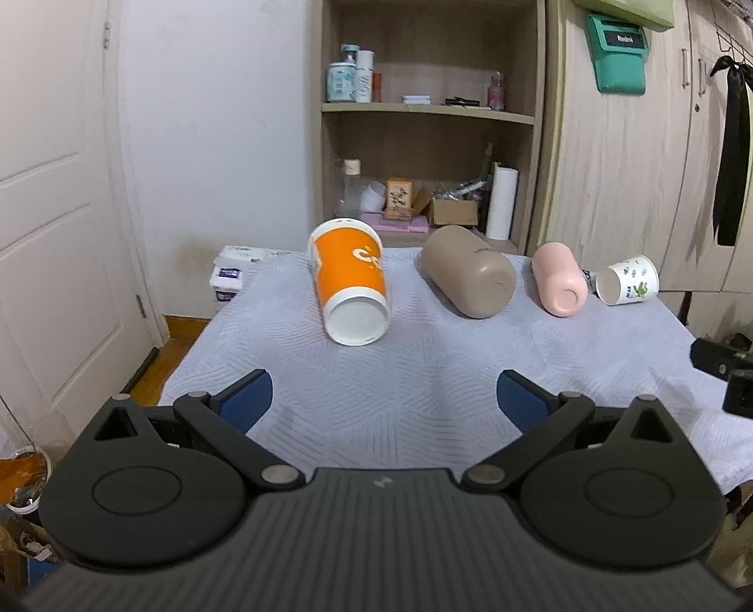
Should the smooth pink tumbler at column 563, row 290 be moved right or left so that it lands in the horizontal middle of the photo? left
Which direction, right or left, would a robot push the small white paper cup at column 628, row 281 to get it to the orange paper cup at column 343, row 247? left
Find the matte tan tumbler at column 476, row 277 in the image. Is the orange paper cup at column 343, row 247 to the right or left of it? left
With fingers that open to 12 cm, is the orange paper cup at column 343, row 247 too wide for the gripper to close around it? No
If the gripper fingers can only open to 3 cm, is the matte tan tumbler at column 476, row 277 narrow enough to fit between them? No
